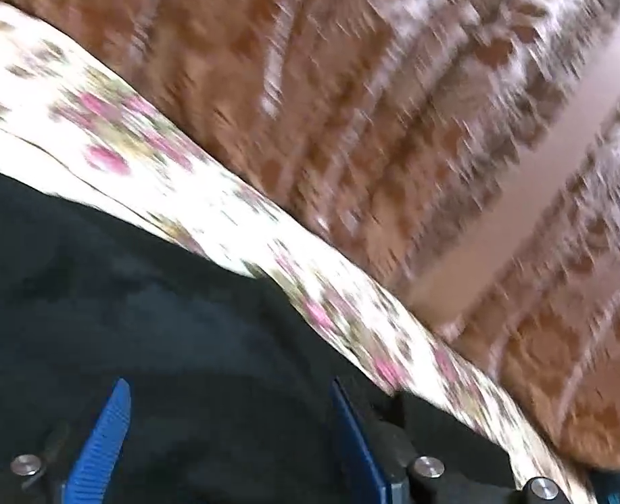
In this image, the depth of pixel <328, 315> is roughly 17.0 in.
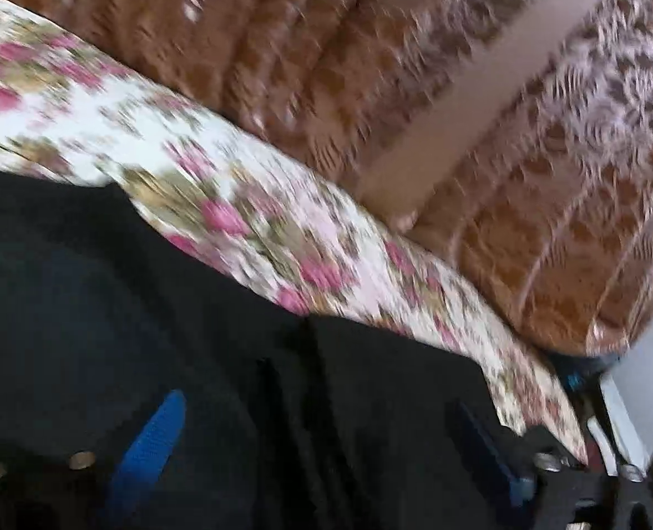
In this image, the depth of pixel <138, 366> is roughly 5.3 in.
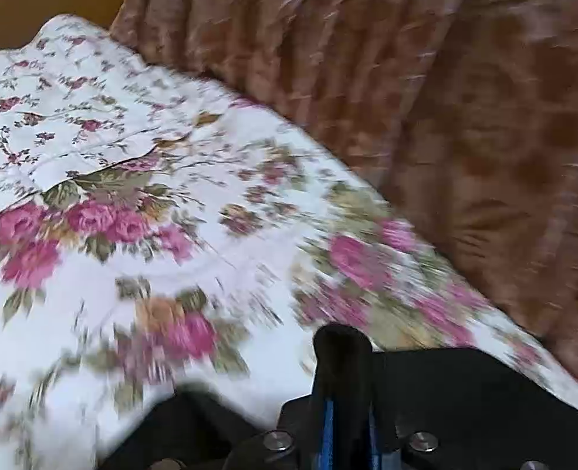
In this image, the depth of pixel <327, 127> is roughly 16.4 in.
